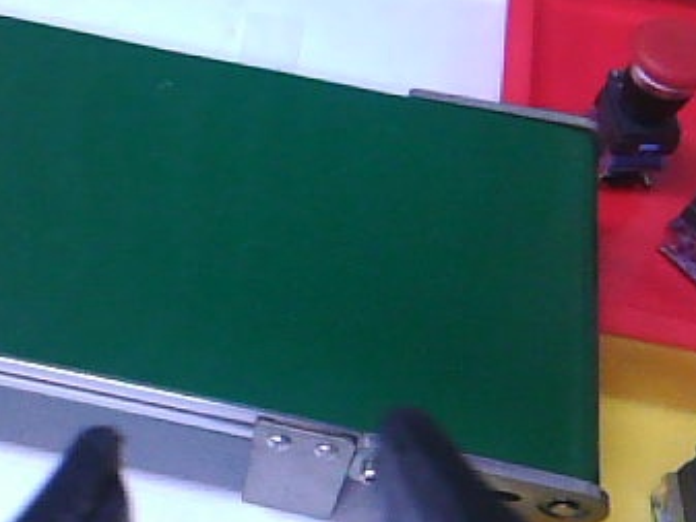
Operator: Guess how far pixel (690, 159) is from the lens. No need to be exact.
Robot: 51 centimeters
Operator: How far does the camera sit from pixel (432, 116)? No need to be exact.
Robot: 41 centimeters
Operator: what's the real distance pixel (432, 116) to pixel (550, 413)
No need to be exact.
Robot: 13 centimeters
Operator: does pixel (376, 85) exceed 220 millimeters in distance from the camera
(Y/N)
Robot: Y
